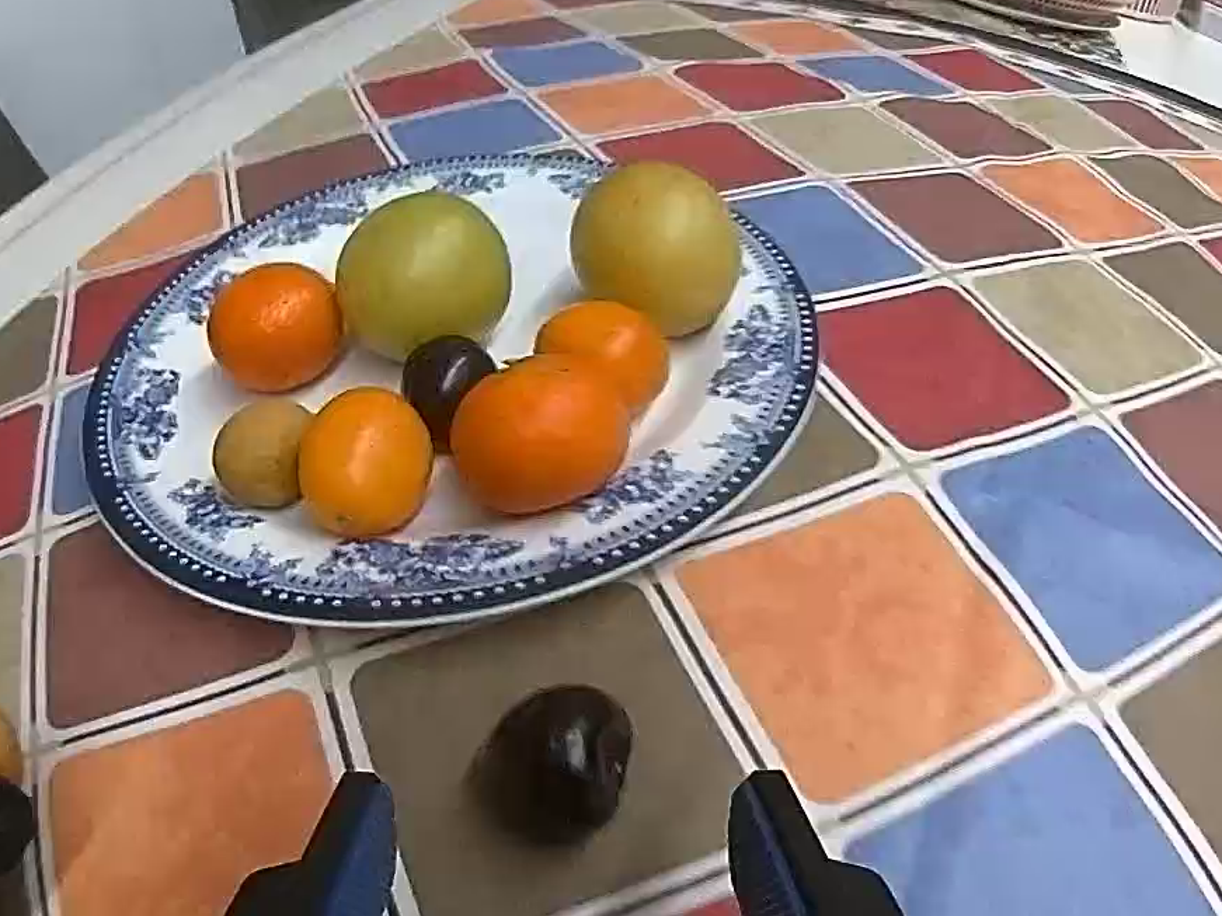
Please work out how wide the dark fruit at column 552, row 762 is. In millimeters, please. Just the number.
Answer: 25
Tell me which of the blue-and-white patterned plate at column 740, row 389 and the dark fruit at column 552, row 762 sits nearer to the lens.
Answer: dark fruit
